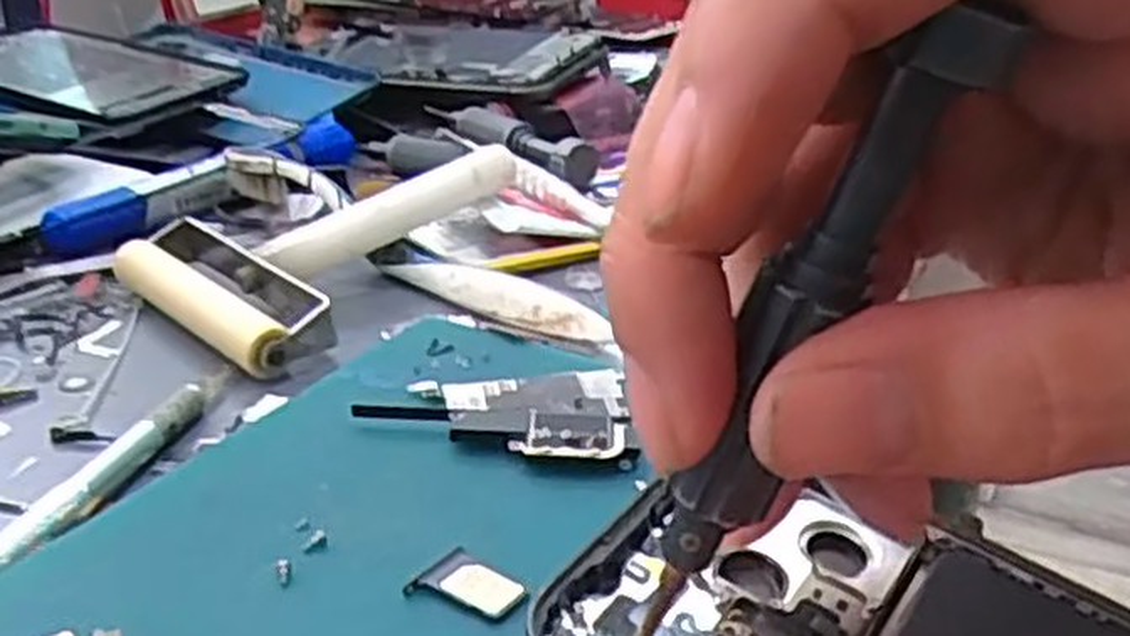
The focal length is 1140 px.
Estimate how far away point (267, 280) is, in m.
0.346
